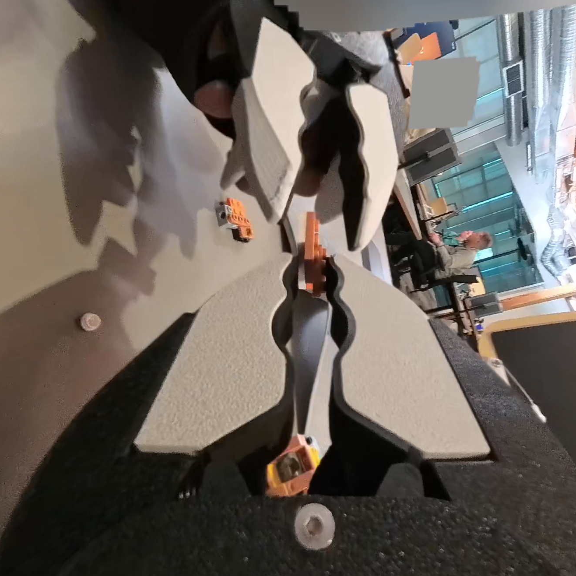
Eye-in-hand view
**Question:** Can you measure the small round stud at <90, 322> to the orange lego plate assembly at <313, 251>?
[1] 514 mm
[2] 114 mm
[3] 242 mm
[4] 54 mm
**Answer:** 2

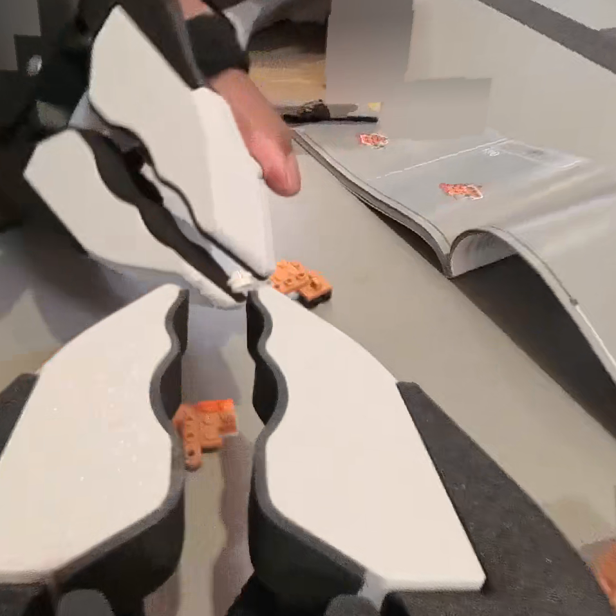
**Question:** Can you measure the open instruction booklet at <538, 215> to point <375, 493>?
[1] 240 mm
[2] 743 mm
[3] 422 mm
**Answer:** 1

